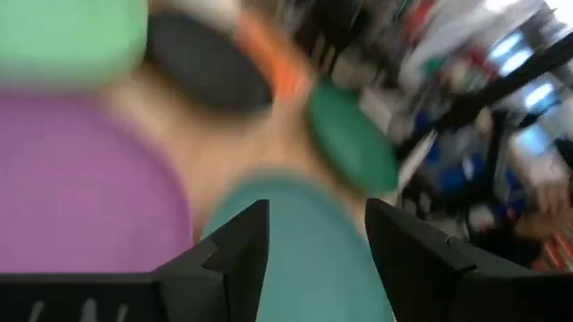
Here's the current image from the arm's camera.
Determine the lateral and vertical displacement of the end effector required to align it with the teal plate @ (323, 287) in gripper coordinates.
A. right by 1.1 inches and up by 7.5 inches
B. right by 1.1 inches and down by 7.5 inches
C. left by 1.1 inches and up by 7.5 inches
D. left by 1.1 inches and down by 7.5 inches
B
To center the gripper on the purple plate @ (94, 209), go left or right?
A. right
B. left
B
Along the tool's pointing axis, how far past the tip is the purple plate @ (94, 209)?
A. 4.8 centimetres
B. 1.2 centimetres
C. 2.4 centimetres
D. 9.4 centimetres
D
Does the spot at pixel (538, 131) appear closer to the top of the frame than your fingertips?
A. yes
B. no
A
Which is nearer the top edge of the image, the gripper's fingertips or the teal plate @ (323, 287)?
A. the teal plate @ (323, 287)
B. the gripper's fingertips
B
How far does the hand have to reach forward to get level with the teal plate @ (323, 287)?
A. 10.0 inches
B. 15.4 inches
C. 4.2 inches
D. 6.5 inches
D
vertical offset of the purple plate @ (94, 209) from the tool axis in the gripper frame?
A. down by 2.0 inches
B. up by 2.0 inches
A
